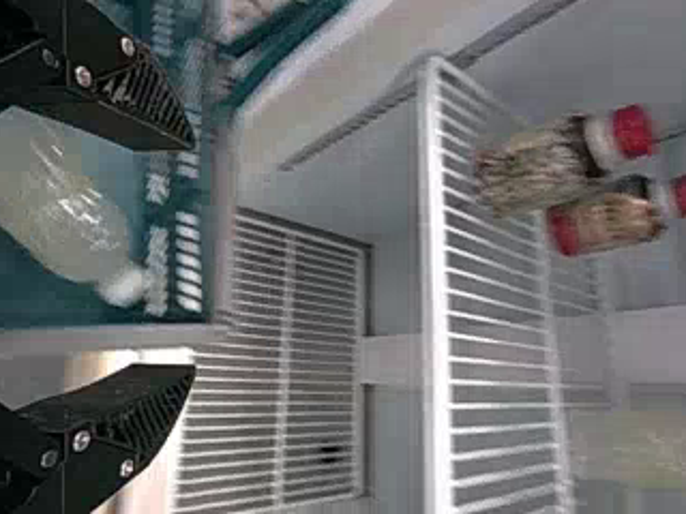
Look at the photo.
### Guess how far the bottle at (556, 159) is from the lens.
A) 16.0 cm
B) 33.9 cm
B

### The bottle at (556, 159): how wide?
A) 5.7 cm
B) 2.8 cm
A

